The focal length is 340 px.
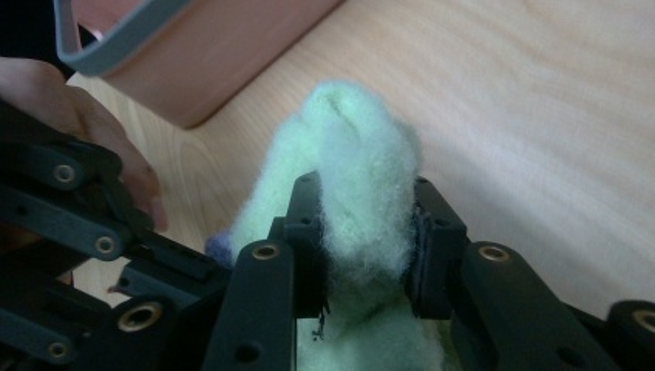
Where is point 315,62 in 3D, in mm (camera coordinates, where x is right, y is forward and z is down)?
(-8, 243, -89)

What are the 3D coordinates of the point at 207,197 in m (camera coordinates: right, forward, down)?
(-0.081, 0.229, 0.008)

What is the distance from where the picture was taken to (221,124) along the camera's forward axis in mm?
258

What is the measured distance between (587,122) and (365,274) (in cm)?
13.6

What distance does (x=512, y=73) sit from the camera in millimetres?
175

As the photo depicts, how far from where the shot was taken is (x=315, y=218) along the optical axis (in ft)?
0.25

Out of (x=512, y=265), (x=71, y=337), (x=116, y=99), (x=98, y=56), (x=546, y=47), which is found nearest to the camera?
(x=512, y=265)

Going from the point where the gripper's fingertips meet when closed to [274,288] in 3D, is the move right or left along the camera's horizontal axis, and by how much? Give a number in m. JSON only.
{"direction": "left", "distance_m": 0.018}

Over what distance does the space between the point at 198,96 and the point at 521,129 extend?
21.2cm

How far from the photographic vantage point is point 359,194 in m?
0.08

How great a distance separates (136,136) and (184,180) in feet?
0.31

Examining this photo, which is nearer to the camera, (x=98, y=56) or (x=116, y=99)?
(x=98, y=56)

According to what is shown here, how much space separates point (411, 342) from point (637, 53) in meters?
0.17

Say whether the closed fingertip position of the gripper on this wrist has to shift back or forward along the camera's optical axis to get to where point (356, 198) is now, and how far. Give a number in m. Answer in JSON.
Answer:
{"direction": "back", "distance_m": 0.033}

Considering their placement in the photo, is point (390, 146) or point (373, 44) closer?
point (390, 146)

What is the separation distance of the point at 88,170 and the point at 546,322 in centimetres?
11.4

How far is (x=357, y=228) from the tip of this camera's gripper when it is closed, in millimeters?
34

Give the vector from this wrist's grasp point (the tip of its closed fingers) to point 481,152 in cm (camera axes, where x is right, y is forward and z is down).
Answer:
(6.6, 5.1, -2.3)

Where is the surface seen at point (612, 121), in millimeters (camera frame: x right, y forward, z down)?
(124, 145, -28)

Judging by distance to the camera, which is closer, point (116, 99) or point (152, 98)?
point (152, 98)

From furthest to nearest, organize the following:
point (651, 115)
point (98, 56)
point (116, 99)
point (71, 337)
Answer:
1. point (116, 99)
2. point (98, 56)
3. point (651, 115)
4. point (71, 337)

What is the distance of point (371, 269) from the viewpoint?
0.08 meters

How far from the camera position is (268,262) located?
0.07 meters

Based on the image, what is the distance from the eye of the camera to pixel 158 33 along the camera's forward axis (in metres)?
0.20

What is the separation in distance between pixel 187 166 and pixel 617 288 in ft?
0.83

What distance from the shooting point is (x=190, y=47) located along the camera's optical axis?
22.0cm

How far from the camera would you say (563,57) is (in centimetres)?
16.7
